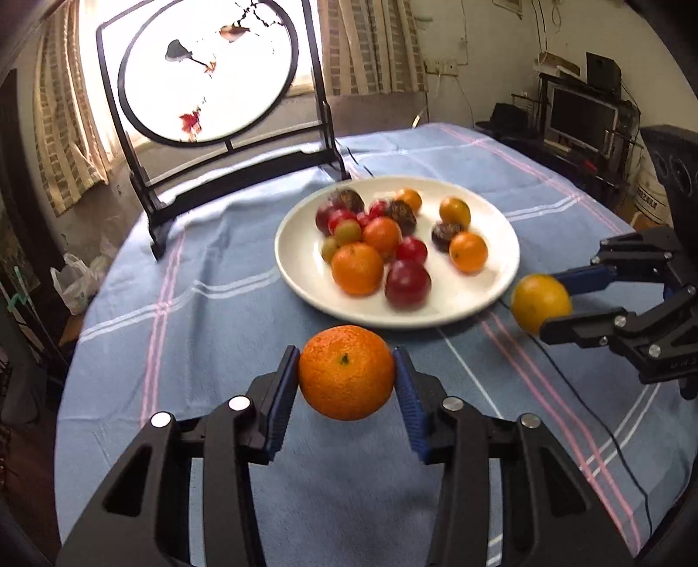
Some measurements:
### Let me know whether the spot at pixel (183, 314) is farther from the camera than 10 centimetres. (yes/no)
yes

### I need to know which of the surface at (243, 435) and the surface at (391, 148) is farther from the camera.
the surface at (391, 148)

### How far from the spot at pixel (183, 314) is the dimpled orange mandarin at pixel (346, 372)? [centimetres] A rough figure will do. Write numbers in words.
twenty-four centimetres

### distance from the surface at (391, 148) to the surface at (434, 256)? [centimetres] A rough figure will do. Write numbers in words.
forty centimetres

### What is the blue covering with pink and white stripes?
It is a cloth spread over the surface under the plate.

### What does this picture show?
It shows two black robot grippers each holding a round fruit near a white plate of assorted fruit on a blue striped cloth in a room.

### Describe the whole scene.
A black gripper holds an orange citrus fruit above a blue striped cloth, while a second gripper on the right holds a yellow-orange fruit. Between them and the back of the room is a white plate of mixed small fruits, with a black metal frame holding a round decorated panel behind it. Patterned curtains hang by a bright window, and a monitor stands on a dark stand at the back right.

